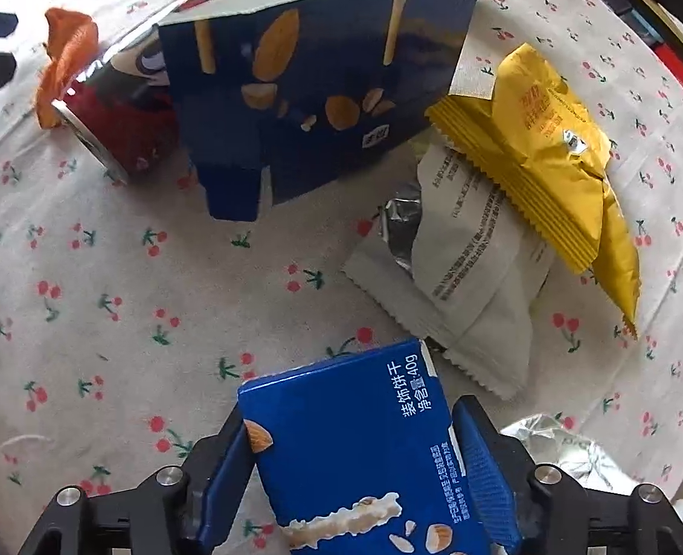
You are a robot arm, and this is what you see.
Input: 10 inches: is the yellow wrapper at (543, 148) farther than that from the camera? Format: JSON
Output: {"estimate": false}
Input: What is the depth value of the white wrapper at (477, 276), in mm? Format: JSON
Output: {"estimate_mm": 106}
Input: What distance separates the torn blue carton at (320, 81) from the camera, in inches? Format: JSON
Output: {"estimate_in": 3.5}
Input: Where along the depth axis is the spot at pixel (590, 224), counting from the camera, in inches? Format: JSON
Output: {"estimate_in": 4.0}
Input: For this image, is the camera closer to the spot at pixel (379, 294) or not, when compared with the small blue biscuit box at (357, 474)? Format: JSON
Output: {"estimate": false}
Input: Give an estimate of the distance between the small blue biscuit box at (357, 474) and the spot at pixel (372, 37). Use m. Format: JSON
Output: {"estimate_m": 0.121}
